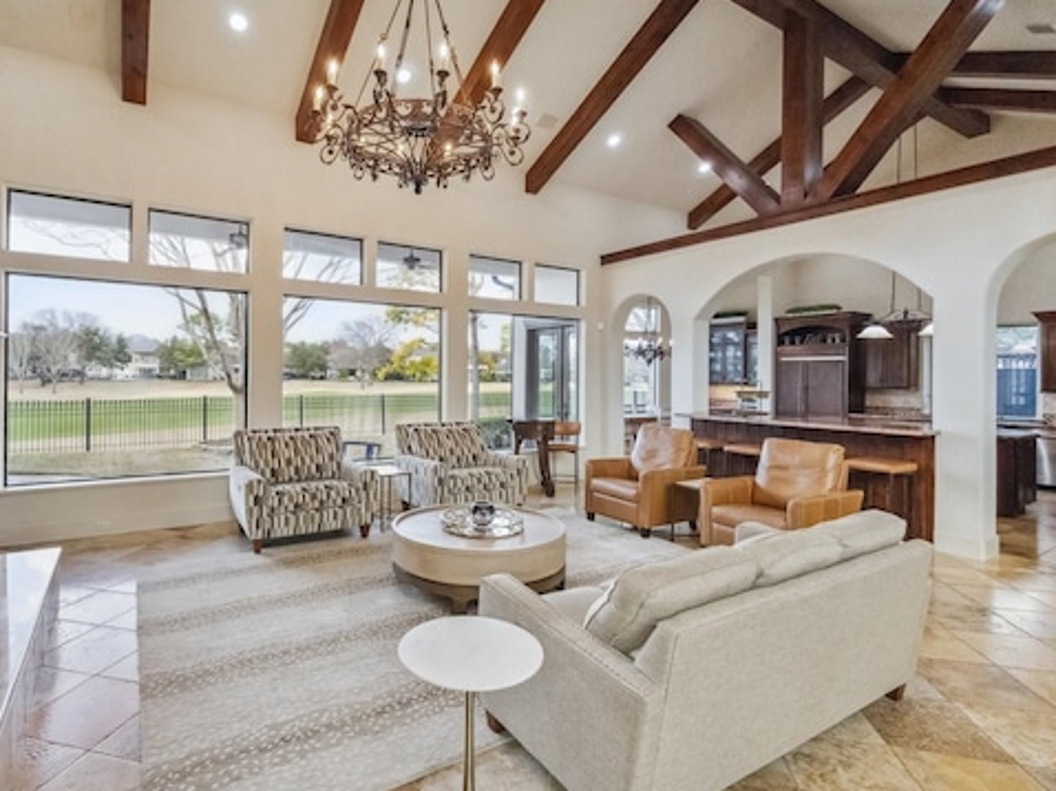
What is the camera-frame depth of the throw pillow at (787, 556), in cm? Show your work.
Edge pixels: (732, 548), (842, 550)
True size parallel to the image plane ≈ 38.6 cm
Size in the image = √((842 - 732)² + (550 - 548)²) = 110 px
Focal length ≈ 600 px
Distance = focal length · true size / size in the image = 600 · 38.6 / 110 = 210.5 cm
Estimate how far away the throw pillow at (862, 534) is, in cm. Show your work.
Edge pixels: (815, 526), (907, 527)
True size parallel to the image plane ≈ 36.3 cm
Size in the image = √((907 - 815)² + (527 - 526)²) = 92 px
Distance = focal length · true size / size in the image = 600 · 36.3 / 92 = 236.7 cm
